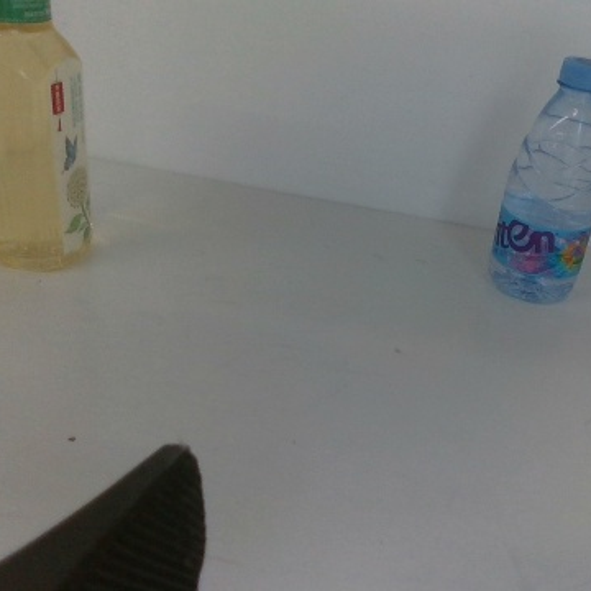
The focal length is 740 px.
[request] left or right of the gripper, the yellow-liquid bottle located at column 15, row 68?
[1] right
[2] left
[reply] [2] left
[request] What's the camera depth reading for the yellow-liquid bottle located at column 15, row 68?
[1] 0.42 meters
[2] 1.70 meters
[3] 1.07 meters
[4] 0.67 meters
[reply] [1] 0.42 meters
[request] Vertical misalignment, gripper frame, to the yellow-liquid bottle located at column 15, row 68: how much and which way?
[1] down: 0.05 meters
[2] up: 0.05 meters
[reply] [2] up: 0.05 meters
